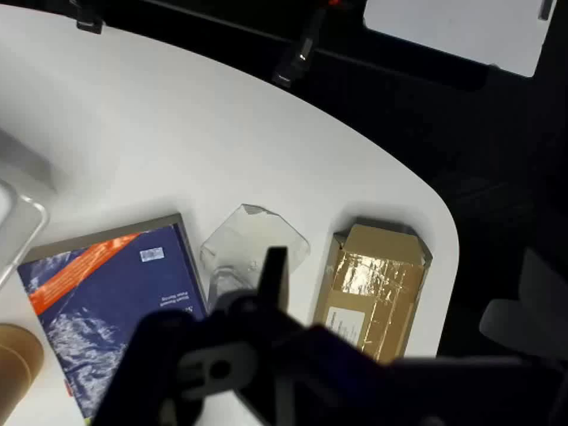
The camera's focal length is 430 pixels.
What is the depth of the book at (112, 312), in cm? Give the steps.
Real size: about 19.0 cm
Opposite edges: (48, 339), (196, 278)
Size in the image = sqrt((196 - 48)^2 + (339 - 278)^2) = 160 px
Distance = focal length * real size / size in the image = 430 * 19.0 / 160 = 51.1 cm
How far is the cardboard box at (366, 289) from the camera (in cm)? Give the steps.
Real size: about 14.0 cm
Opposite edges: (323, 277), (416, 304)
Size in the image = sqrt((416 - 323)^2 + (304 - 277)^2) = 97 px
Distance = focal length * real size / size in the image = 430 * 14.0 / 97 = 62.1 cm
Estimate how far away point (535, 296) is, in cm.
14.9
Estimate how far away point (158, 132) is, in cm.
53.5
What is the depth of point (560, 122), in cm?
170.5
